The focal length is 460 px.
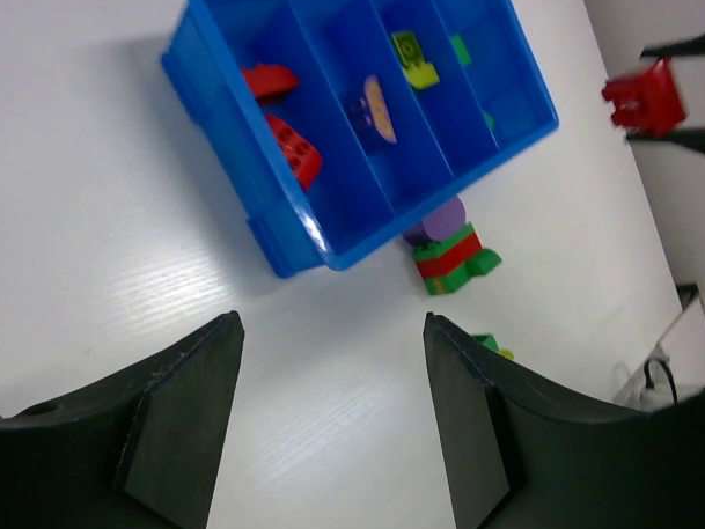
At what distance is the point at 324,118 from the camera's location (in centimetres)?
35.6

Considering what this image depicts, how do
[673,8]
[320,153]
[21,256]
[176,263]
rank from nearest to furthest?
[21,256] → [176,263] → [320,153] → [673,8]

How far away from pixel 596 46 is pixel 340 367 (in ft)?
2.390

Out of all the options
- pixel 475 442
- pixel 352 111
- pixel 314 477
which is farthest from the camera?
pixel 352 111

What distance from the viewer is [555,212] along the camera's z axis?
0.605 metres

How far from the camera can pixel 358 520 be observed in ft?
1.193

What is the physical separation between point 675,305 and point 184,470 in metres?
0.910

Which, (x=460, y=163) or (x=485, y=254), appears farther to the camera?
(x=460, y=163)

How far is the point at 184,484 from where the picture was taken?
0.099 metres

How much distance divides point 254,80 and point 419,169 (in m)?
0.166

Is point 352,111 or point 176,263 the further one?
point 352,111

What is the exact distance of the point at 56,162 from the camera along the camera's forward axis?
282mm

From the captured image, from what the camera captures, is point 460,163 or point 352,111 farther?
point 460,163

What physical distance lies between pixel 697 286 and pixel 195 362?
3.212ft

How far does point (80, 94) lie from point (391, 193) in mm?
260

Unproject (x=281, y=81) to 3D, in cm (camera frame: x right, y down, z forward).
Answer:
(-5.4, -13.9, 34.5)

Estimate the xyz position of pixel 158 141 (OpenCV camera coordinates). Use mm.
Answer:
(-138, -87, 320)

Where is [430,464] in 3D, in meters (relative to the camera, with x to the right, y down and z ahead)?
(0.072, 0.185, 0.416)

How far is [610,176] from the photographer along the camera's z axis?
716 millimetres

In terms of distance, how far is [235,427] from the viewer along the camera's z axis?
1.049 feet

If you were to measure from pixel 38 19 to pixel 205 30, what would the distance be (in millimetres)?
118

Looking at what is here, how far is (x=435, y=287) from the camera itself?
1.441 feet

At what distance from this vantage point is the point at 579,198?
647mm
